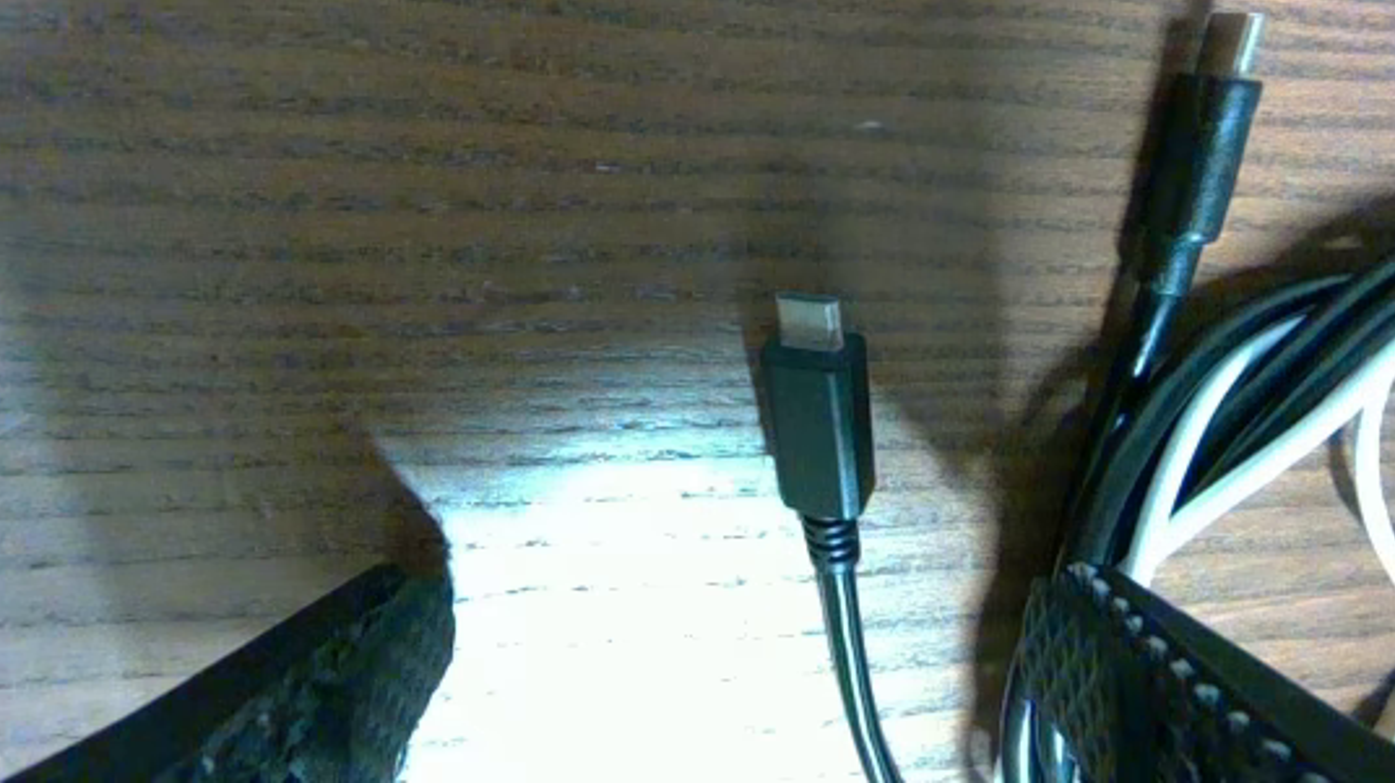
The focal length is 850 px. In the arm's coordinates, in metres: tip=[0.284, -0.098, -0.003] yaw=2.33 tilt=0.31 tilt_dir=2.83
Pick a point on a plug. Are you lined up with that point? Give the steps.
Plug: pixel (818, 409)
Going straight down, the gripper lands at: (711, 565)
Gap right in the image ≈ 0.009 m
Gap up in the image ≈ 0.026 m
Image right, in the arm's axes = (cos(yaw), sin(yaw)) = (cos(2.33), sin(2.33)) = (-0.688, 0.725)
Image up, in the arm's axes = (-sin(yaw), cos(yaw)) = (-0.725, -0.688)
Move = gap right × image right + gap up × image up = 0.009 × (-0.688, 0.725) + 0.026 × (-0.725, -0.688) = (-0.025, -0.011) m
New position = tip + move = (0.284, -0.098) + (-0.025, -0.011) = (0.259, -0.109) m
Length of the move = √((-0.025)² + (-0.011)²) = 0.027 m
Lined up (within 0.02 m)? 0.027 ≥ 0.02, so no
